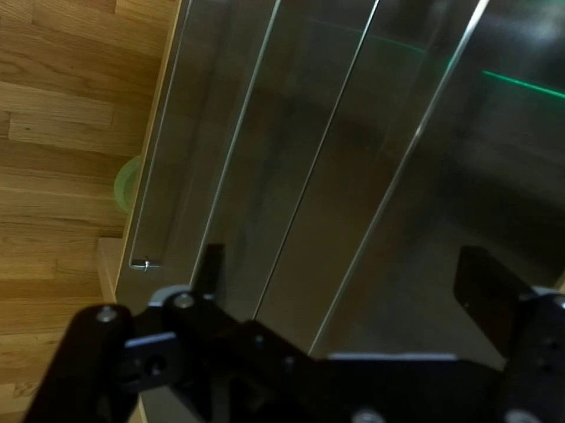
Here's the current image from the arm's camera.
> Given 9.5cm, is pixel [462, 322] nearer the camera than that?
no
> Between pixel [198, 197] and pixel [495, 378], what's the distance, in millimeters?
I get 469mm.
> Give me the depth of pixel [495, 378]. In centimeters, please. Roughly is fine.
Pixel [495, 378] sits about 9cm away.
